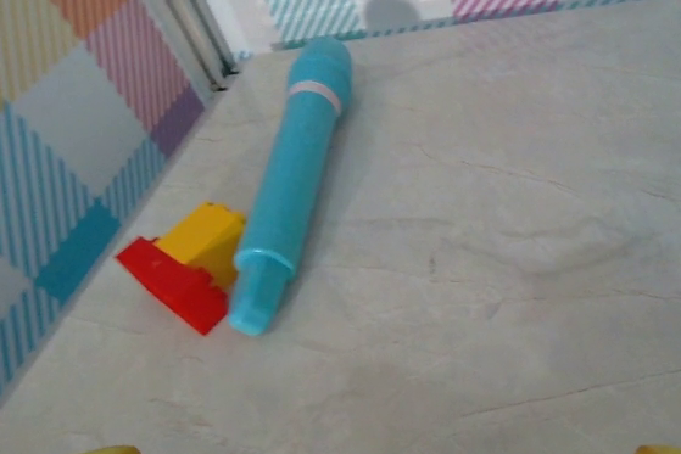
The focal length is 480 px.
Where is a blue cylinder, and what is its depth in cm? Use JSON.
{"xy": [266, 261], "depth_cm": 23.9}
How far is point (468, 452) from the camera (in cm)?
18.3
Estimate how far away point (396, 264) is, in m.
0.251
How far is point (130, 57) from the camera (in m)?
0.420
